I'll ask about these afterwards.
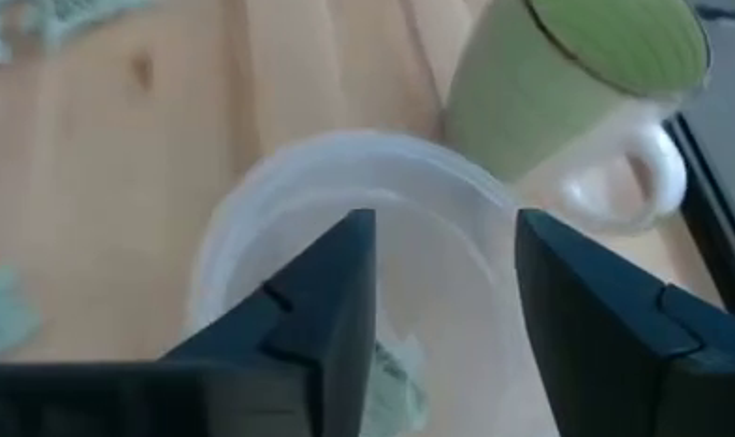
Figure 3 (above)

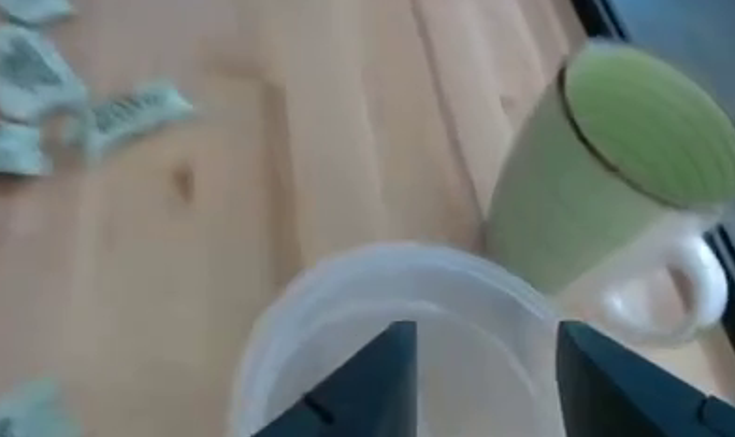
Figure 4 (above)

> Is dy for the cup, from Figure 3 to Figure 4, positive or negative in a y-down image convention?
positive
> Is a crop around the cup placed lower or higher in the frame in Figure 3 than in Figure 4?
higher
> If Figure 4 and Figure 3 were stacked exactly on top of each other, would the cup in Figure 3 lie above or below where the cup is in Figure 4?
above
